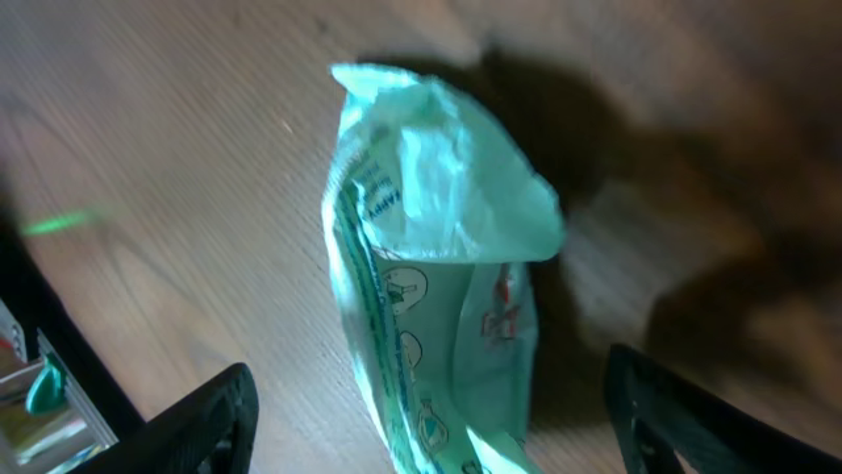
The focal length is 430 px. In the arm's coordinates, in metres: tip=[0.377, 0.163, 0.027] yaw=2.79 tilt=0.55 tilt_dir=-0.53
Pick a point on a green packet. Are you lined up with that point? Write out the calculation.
Green packet: pixel (442, 216)
Where the gripper would land: (416, 391)
Offset right in the image ≈ 0.006 m
Offset up in the image ≈ 0.042 m
Image right, in the arm's axes = (cos(yaw), sin(yaw)) = (cos(2.79), sin(2.79)) = (-0.939, 0.344)
Image up, in the arm's axes = (-sin(yaw), cos(yaw)) = (-0.344, -0.939)
Move = offset right × image right + offset up × image up = 0.006 × (-0.939, 0.344) + 0.042 × (-0.344, -0.939) = (-0.020, -0.037) m
Target = tip + move = (0.377, 0.163) + (-0.020, -0.037) = (0.357, 0.126) m
Length of the move = √((-0.020)² + (-0.037)²) = 0.042 m
Lined up (within 0.02 m)? 0.042 ≥ 0.02, so no
